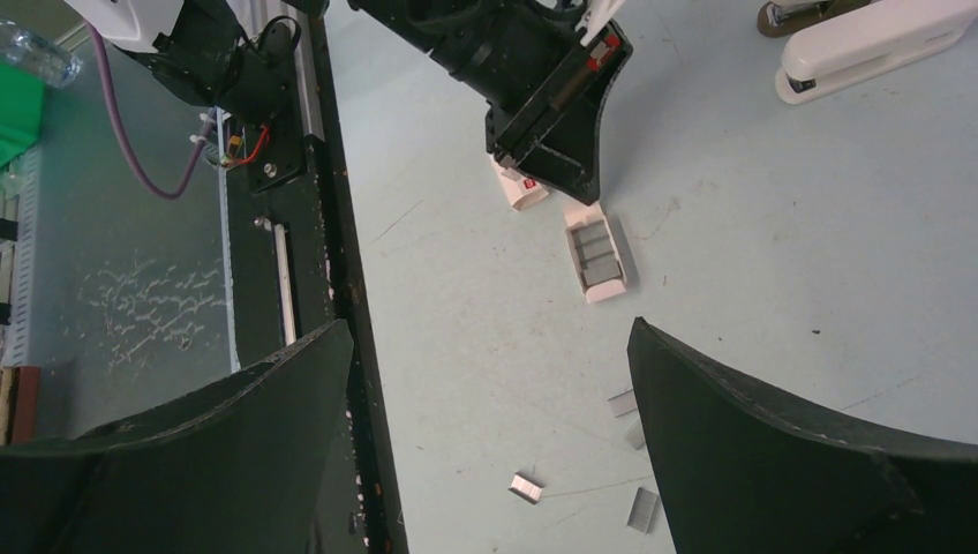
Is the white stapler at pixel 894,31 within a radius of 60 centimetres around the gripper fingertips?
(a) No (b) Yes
(b)
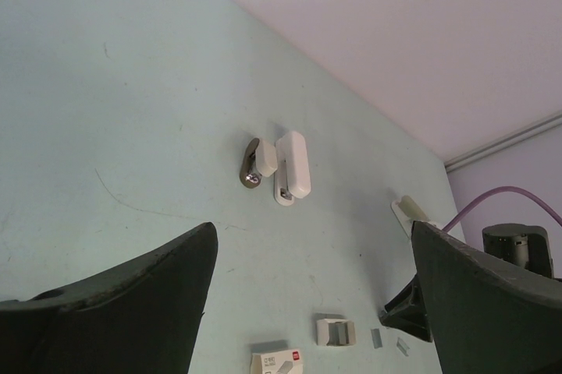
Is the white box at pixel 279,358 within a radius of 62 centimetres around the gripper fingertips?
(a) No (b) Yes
(b)
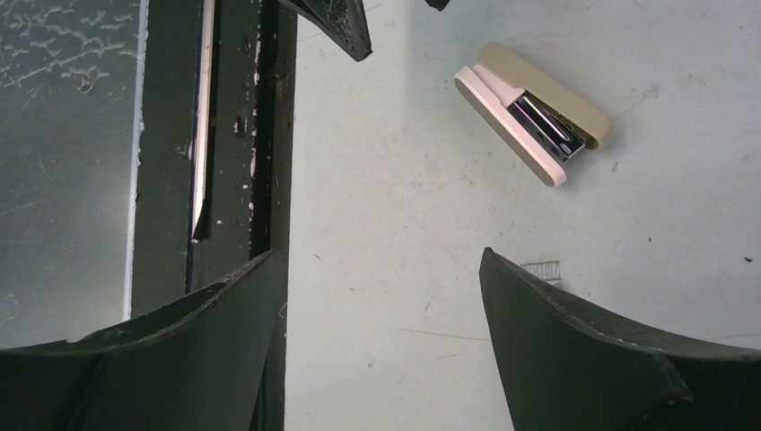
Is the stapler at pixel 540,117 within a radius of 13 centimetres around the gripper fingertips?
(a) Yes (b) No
(b)
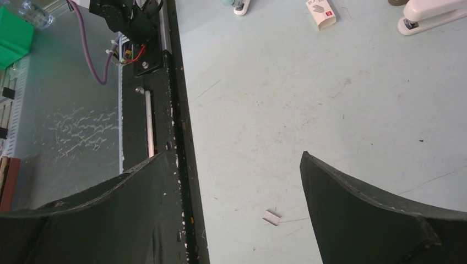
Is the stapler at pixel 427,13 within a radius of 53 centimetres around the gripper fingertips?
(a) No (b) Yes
(b)
